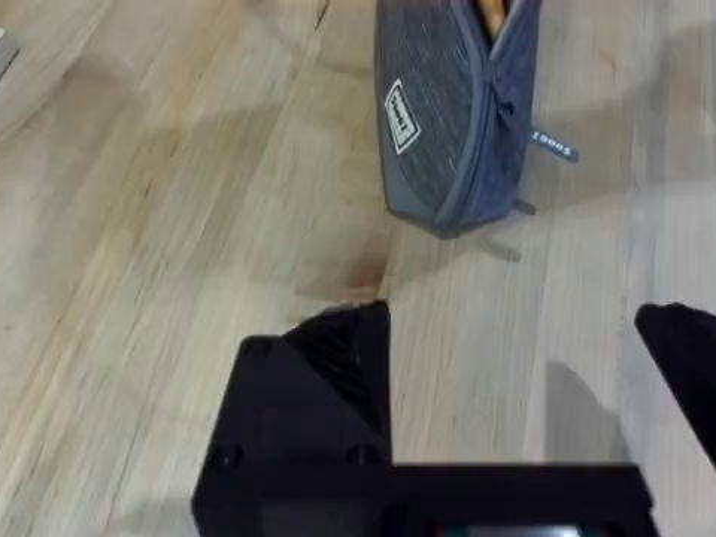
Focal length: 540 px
What's the difference between how far the spot at (519, 296) is and how far the spot at (348, 494) is from the camera?
216 millimeters farther.
At what distance from the camera does the spot at (669, 137) appear?
Looks like 356 millimeters.
The spot at (476, 170) — depth?
Maybe 266 millimeters.
Let me know whether the spot at (460, 315) is farther from the camera than 600 millimeters. (Y/N)
N
Which has the lower depth value, the spot at (84, 288) or the spot at (488, 72)?
The nearer one is the spot at (488, 72).
